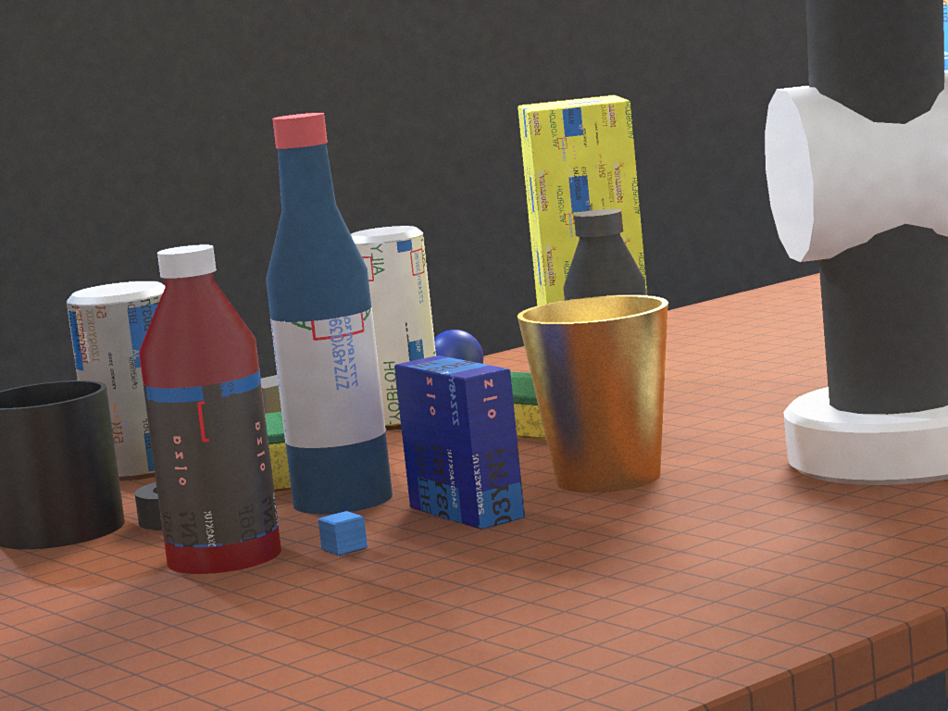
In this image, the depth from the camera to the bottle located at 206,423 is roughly 4 ft.
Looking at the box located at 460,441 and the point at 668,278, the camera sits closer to the box located at 460,441.
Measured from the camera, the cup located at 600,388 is 4 ft away.
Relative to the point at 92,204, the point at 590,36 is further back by 1 ft.
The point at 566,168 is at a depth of 5 ft.
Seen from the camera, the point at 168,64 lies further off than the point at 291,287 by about 2 ft.
